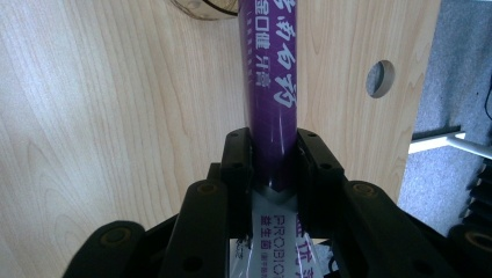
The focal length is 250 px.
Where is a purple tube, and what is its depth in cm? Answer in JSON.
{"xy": [267, 15], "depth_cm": 7.8}
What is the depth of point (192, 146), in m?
0.267
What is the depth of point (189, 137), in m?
0.262
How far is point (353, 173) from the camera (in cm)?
37.6
